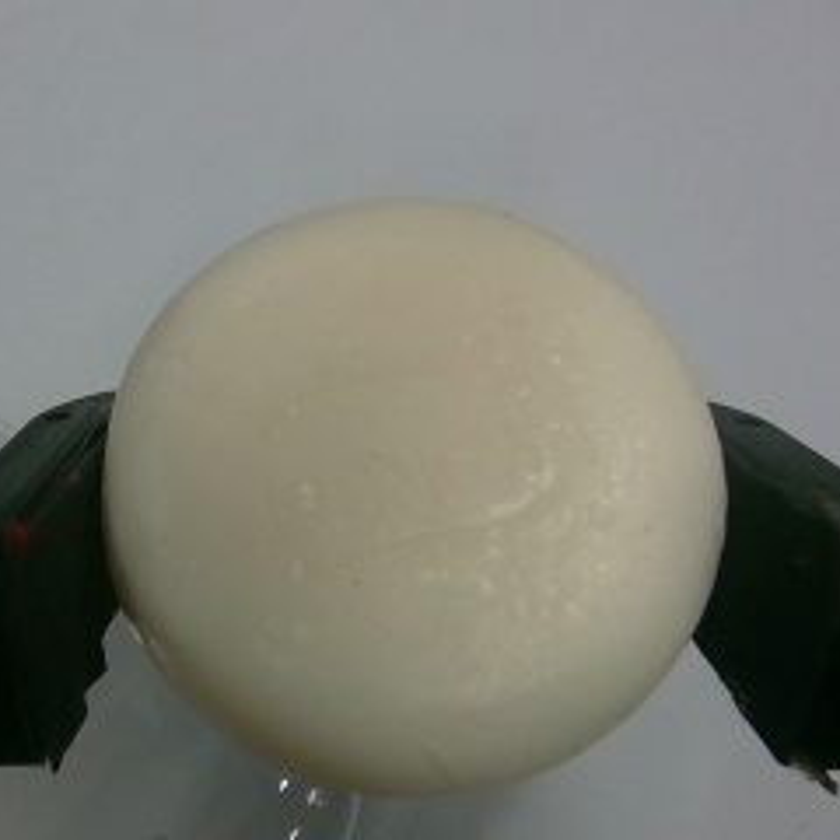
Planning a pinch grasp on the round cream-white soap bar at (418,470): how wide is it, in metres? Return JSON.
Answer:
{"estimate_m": 0.062}
